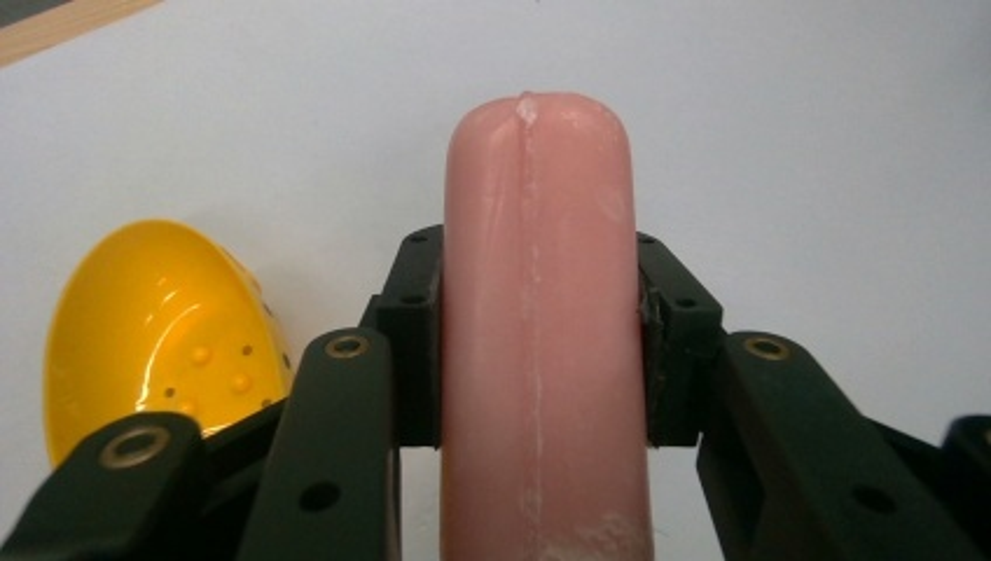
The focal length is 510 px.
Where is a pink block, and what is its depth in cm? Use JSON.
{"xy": [545, 499], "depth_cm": 7.3}
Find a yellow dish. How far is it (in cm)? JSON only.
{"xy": [162, 335], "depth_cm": 19.6}
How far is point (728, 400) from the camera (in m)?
0.072
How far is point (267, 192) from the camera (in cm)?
25.4
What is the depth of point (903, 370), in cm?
22.2
